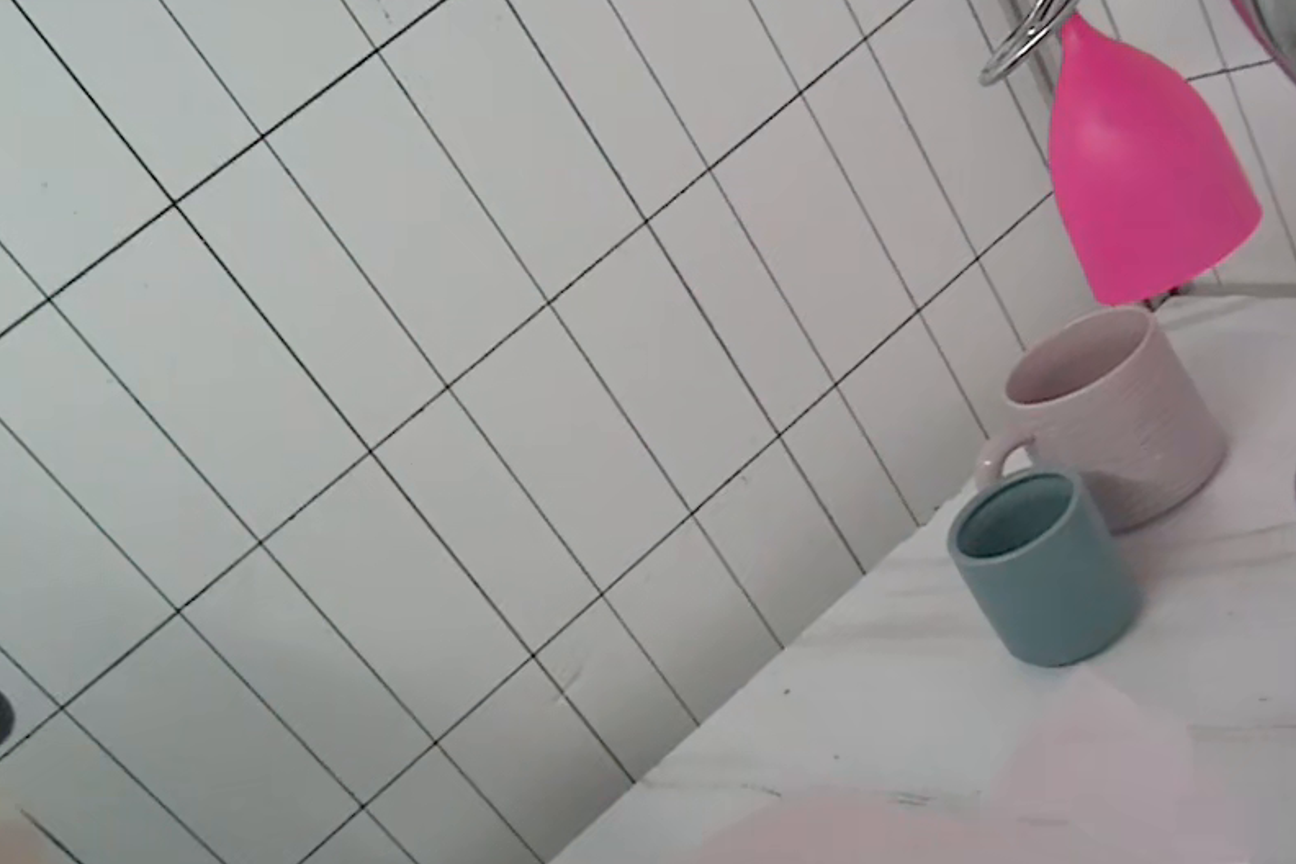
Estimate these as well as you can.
For the slowest grab of the grey-blue cup, should the gripper parked at the left or right edge of the picture be used?
Answer: left
Suppose the right side of the image were blacked out. Would the pale pink mug be hidden?
Answer: yes
Suppose the wrist-camera picture is spun 180 degrees. Of the pale pink mug or the grey-blue cup, which ends up closer to the image's top?
Answer: the grey-blue cup
